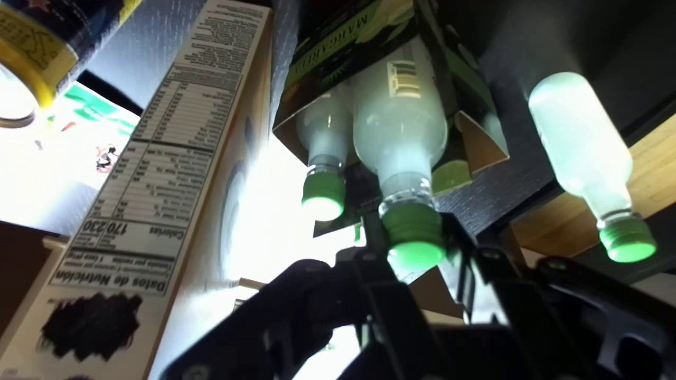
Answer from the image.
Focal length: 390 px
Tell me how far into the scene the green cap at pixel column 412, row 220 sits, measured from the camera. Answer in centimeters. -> The green cap at pixel column 412, row 220 sits about 15.4 centimeters away.
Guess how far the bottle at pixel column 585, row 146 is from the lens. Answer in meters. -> Looks like 0.278 meters.
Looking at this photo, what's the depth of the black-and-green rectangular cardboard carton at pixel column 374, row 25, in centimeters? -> That's 25.1 centimeters.
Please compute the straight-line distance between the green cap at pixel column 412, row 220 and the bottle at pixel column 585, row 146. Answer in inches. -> I'd say 7.8 inches.
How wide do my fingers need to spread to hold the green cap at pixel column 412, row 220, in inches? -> Around 0.8 inches across.
